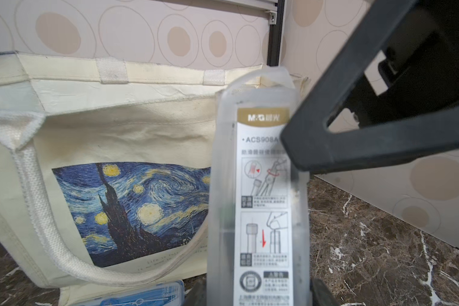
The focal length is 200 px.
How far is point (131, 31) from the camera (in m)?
0.43
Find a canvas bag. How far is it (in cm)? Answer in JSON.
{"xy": [104, 127], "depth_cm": 18.4}
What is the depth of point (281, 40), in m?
0.67
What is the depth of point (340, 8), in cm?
52.6
